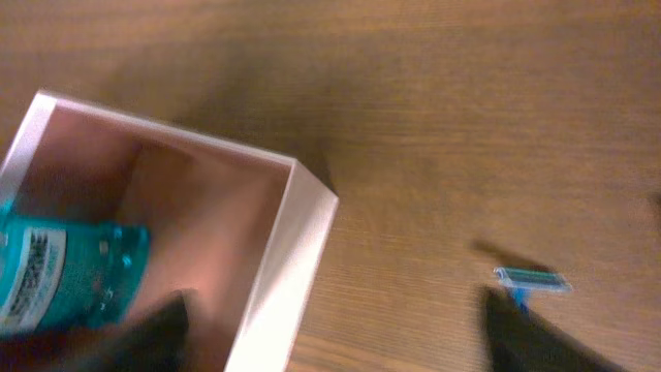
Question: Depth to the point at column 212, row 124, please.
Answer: 0.292 meters

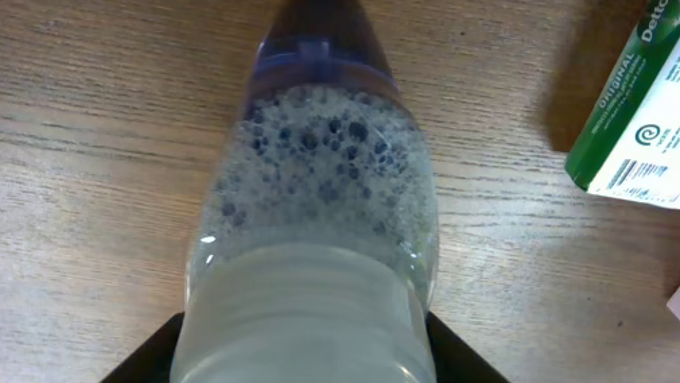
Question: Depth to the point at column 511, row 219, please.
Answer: 0.207 meters

